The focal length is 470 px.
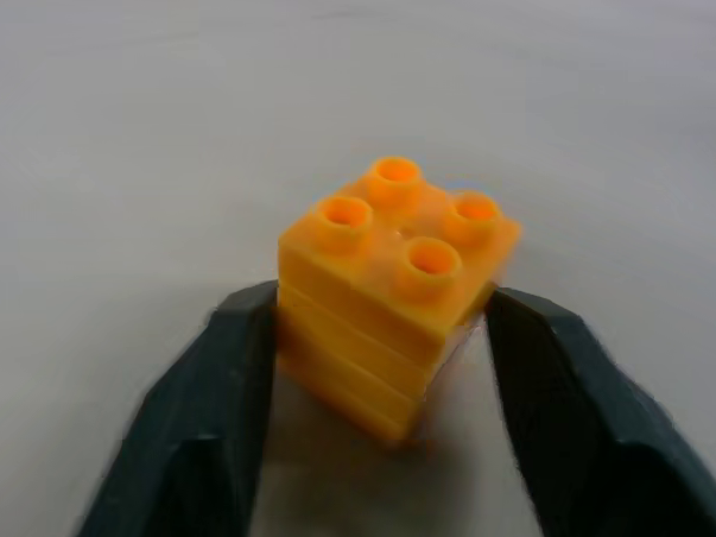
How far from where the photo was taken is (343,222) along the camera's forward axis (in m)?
0.09

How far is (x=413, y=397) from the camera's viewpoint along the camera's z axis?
0.08 meters

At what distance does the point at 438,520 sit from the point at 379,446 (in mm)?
17

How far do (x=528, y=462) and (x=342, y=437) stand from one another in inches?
1.35

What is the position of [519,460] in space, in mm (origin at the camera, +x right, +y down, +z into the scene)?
(28, 34, 82)

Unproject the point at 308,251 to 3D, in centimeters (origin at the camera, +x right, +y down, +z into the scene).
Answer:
(-0.9, -0.3, 8.0)

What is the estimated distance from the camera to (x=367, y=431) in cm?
9.3

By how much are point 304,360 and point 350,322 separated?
18 millimetres

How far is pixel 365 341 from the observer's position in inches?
3.26

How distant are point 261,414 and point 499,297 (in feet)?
0.17

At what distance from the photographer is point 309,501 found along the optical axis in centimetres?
8.3

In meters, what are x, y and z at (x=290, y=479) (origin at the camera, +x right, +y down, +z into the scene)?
(-0.012, 0.039, 0.085)

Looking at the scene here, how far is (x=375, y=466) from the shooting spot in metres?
0.09

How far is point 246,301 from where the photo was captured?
0.09 m

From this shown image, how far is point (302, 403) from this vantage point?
0.314ft

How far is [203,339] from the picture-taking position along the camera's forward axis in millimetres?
73

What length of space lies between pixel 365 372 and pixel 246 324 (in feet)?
0.08
